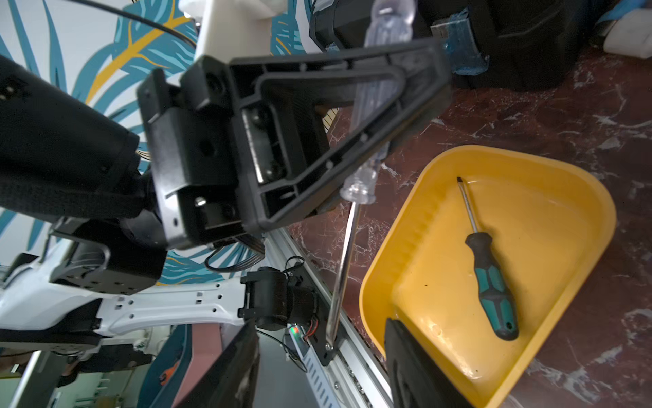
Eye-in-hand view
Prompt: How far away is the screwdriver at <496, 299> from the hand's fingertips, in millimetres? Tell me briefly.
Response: The screwdriver at <496, 299> is 224 millimetres away.

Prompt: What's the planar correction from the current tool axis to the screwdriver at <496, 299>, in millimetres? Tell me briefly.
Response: Move 175 millimetres to the right and 96 millimetres down.

